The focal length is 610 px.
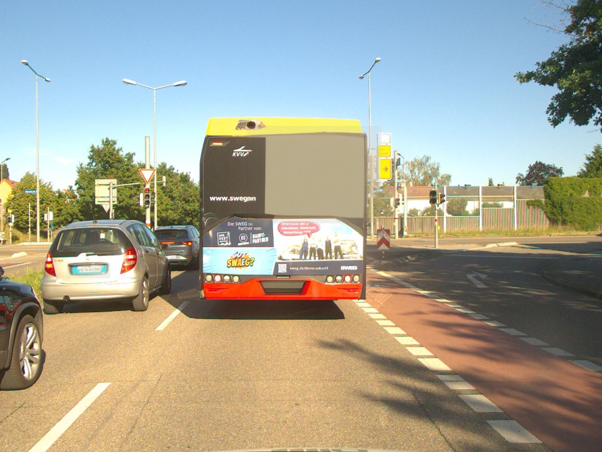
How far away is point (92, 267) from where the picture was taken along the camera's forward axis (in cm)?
1030

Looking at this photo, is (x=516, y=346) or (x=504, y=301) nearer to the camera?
(x=516, y=346)

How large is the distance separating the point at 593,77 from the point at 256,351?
893cm

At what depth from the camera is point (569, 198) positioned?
65781 mm

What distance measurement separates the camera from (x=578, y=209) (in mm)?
65652

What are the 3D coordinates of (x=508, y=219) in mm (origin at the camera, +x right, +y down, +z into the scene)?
(22508, -639, 66469)

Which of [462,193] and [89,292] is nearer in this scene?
[89,292]

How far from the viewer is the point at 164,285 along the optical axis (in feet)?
41.7

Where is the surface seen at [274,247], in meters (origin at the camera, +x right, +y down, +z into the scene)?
(-0.40, 0.30, 9.04)

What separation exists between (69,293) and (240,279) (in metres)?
3.22

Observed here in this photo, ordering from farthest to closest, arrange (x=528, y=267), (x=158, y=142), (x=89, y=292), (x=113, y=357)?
(x=158, y=142) → (x=528, y=267) → (x=89, y=292) → (x=113, y=357)

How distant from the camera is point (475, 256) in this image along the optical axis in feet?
87.0

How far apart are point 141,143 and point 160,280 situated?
1862cm

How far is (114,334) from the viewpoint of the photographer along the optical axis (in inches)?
334

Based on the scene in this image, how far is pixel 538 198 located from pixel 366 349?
6445 centimetres

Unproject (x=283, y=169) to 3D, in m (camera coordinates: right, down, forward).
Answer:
(-0.26, -0.80, 9.08)

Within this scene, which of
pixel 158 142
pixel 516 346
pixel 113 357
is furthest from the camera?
pixel 158 142

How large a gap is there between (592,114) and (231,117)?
31.4ft

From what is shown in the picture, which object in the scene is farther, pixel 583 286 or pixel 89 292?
pixel 583 286

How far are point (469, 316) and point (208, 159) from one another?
4.94 metres

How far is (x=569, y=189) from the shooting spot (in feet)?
219

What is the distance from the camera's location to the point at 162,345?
7.61m

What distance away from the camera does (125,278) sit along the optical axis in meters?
10.2
